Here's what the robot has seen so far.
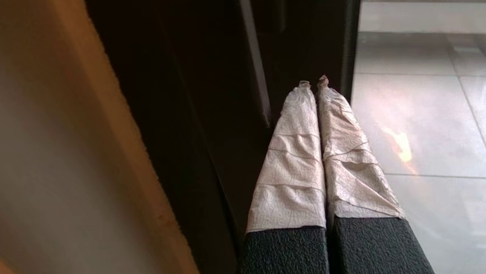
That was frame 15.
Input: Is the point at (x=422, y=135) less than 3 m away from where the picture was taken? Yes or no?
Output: Yes
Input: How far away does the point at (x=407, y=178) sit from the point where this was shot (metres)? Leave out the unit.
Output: 1.24
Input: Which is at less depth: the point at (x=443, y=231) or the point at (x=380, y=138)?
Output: point at (x=443, y=231)
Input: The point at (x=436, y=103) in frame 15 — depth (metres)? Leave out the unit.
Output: 1.44
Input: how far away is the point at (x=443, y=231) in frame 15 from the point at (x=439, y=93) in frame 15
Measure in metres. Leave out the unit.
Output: 0.64
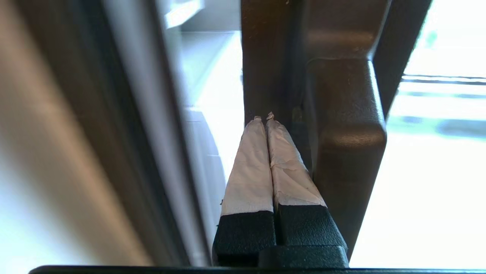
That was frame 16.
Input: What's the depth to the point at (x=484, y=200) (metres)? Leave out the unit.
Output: 1.23
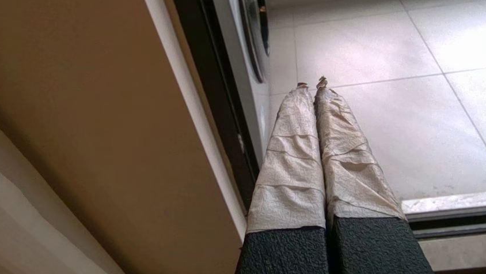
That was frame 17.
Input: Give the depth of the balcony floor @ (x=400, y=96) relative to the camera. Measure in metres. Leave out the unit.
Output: 1.36
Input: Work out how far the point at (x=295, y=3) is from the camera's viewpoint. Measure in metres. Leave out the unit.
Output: 1.96
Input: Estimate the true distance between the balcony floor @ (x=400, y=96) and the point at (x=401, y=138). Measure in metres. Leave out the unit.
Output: 0.21
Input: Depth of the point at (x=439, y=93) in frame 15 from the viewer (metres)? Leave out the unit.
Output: 1.48
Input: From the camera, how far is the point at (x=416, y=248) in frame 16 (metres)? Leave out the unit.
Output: 1.11
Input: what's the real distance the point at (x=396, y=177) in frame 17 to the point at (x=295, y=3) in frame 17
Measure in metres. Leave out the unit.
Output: 1.19
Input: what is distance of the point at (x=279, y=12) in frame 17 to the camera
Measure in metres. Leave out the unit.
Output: 1.96
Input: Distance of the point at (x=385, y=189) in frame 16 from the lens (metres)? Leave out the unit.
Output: 1.34
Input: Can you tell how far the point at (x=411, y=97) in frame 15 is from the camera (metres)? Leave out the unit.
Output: 1.48
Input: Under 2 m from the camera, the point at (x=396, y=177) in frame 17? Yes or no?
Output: Yes
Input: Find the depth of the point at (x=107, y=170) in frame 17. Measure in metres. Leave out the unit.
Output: 0.56
